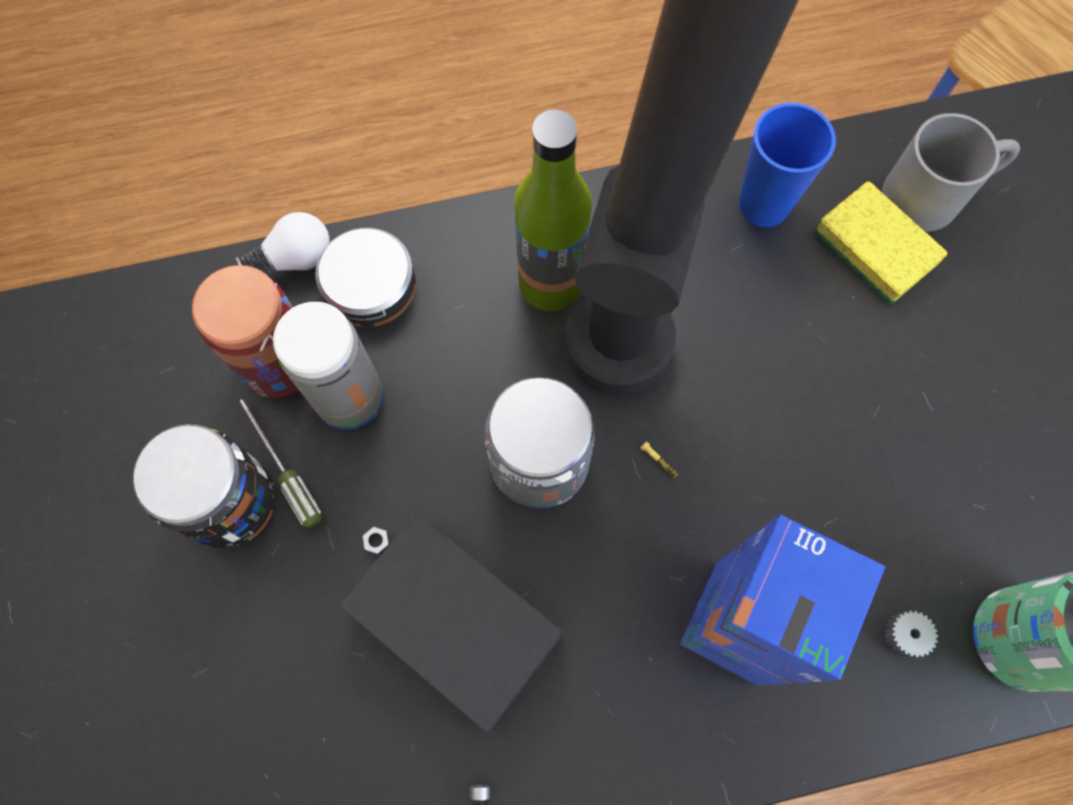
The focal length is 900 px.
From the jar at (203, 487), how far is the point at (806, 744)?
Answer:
A straight line from the jar at (203, 487) to the point at (806, 744) would be 19.6 inches long.
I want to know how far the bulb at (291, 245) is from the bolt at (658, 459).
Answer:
The bolt at (658, 459) lies at a distance from the bulb at (291, 245) of about 14.5 inches.
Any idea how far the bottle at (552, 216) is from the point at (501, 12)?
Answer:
The straight-line distance between the bottle at (552, 216) and the point at (501, 12) is 62.5 inches.
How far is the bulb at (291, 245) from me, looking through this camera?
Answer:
From the lens, the bulb at (291, 245) is about 30.8 inches away.
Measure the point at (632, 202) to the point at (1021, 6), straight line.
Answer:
The Euclidean distance from the point at (632, 202) to the point at (1021, 6) measures 52.3 inches.
